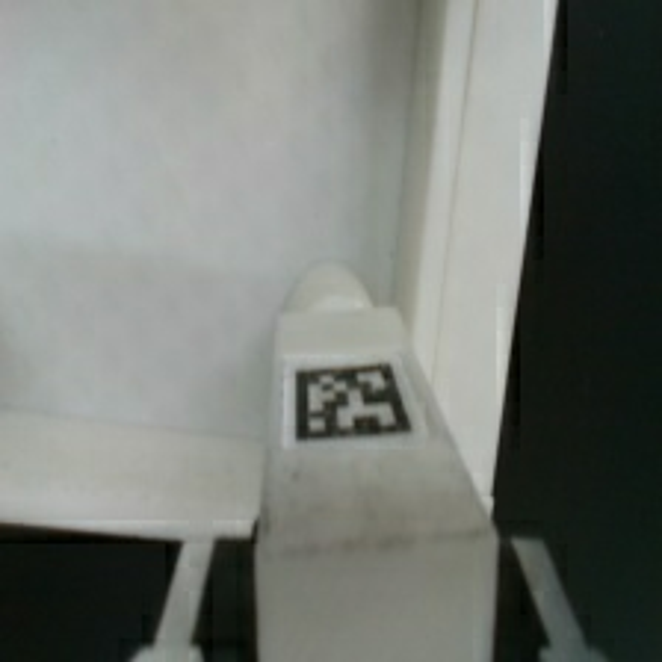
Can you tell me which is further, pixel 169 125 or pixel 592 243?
pixel 592 243

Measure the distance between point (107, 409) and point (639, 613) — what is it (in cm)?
20.1

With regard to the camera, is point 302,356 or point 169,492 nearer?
point 302,356

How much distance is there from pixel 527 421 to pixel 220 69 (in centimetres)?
12.1

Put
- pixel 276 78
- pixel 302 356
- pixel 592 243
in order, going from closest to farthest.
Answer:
pixel 302 356 → pixel 276 78 → pixel 592 243

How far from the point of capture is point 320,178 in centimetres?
14.3

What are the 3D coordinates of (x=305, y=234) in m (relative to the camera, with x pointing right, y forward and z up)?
(-0.009, 0.145, 0.016)

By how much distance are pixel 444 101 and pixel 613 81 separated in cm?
7.0

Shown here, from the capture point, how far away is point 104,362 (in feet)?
0.472

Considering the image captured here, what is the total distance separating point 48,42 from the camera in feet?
0.423

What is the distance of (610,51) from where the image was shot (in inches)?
5.87

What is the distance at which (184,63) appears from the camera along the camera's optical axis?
0.134 meters

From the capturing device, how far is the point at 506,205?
0.409 feet

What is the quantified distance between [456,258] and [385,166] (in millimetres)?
31

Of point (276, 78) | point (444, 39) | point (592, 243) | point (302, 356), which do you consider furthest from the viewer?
point (592, 243)

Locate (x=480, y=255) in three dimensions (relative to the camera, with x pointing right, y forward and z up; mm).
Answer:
(39, 126, 11)

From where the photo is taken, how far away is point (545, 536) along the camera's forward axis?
0.567 ft

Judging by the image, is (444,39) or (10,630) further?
(10,630)

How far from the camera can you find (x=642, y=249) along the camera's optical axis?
16.1 cm

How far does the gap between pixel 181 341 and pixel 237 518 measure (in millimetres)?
38

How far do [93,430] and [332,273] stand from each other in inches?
3.06

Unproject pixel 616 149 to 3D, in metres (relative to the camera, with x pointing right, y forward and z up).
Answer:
(0.092, 0.154, 0.033)

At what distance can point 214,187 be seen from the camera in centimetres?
14.0
